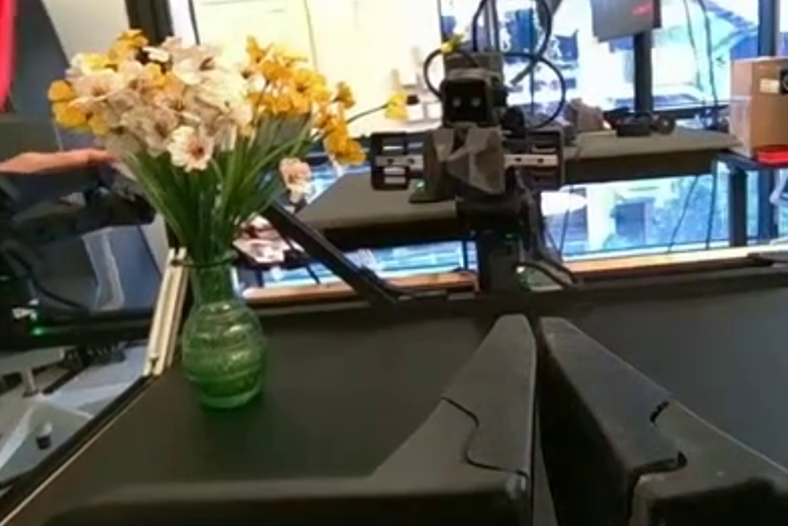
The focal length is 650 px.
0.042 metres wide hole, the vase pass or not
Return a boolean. false
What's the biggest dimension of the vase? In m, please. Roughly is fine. ~0.13 metres
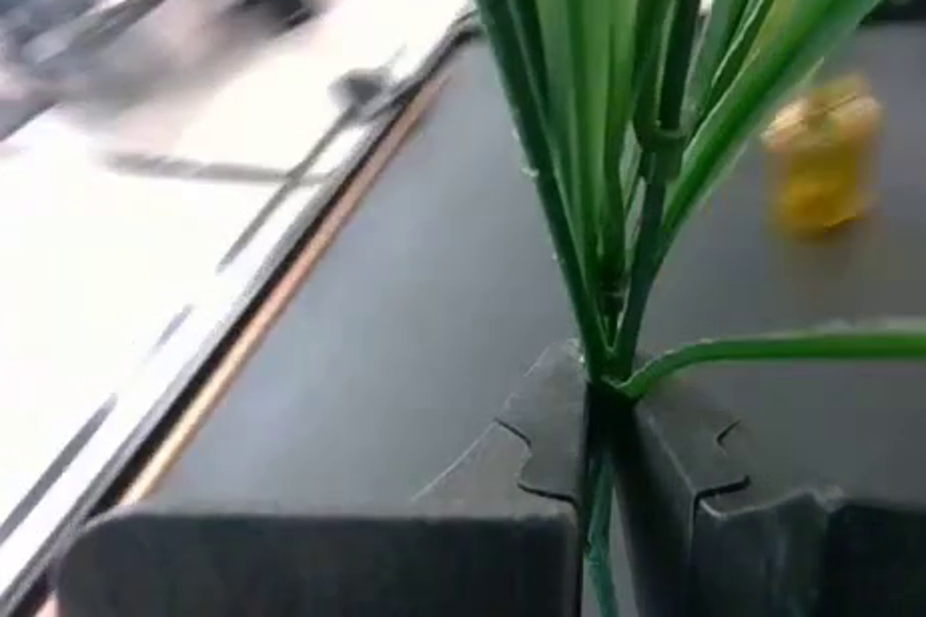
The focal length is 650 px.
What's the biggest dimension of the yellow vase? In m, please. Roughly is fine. ~0.10 metres
